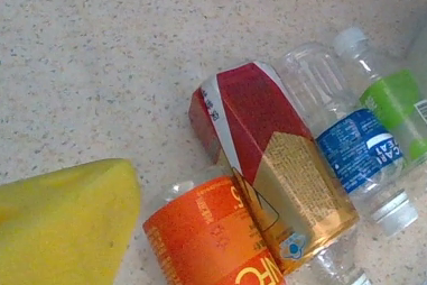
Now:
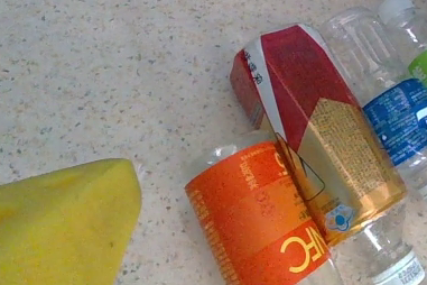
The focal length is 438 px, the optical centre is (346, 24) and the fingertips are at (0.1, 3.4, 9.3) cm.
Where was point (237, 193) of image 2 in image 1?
[193, 228]
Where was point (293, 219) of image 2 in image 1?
[248, 250]
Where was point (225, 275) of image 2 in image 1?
out of view
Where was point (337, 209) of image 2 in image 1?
[291, 238]
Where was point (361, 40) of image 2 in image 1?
[314, 74]
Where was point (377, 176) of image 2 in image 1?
[328, 204]
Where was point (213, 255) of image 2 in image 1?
out of view
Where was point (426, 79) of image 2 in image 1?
[377, 108]
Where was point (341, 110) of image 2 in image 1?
[294, 142]
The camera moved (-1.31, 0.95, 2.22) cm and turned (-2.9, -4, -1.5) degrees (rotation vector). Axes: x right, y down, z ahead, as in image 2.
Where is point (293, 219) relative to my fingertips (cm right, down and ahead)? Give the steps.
Match in image 1: (248, 250)
Lens distortion: small
Without the rotation = (248, 250) rotated by (2.9, 4, 1.5) degrees = (276, 218)
Parallax in x = 276 - 293 = -17 px
Pixels from centre = 276 - 346 = -70 px
Depth = (focal length * move right - pixels from centre * move ahead) / parallax = (438 * (-1.31) - (-70) * 2.22) / (-17) = (-573.78 - (-155.4)) / (-17) = -418.38 / (-17) = 24.6 cm
Right of the camera = (x - centre x) * depth / focal length = (293 - 346) * 24.6 / 438 = -3.0 cm
Down from the camera = (y - centre y) * depth / focal length = (219 - 24) * 24.6 / 438 = 11.0 cm
From the fingertips = (right, down, depth) - fingertips = (-3.0, 11.0, 24.6) - (0.1, 3.4, 9.3) = (-3.1, 7.6, 15.3) cm
Between the fingers? no
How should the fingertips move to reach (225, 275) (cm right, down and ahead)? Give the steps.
Match in image 1: out of view, so can't triangulate
Estimated depth ~ 23.3 cm
Right of the camera ~ -6.5 cm
Down from the camera ~ 13.5 cm
From the fingertips = (right, down, depth) - fingertips = (-6.5, 13.5, 23.3) - (0.1, 3.4, 9.3) = (-6.6, 10.1, 14.0) cm
Between the fingers? no
